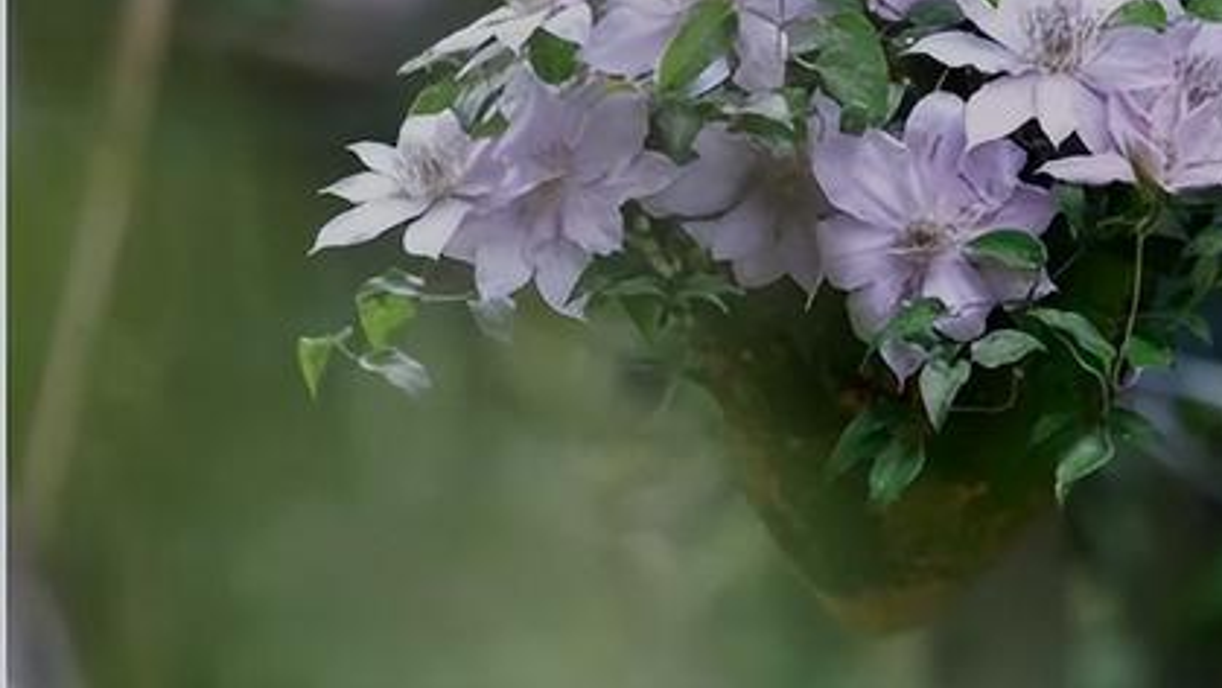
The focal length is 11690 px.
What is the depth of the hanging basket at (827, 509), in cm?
515.4
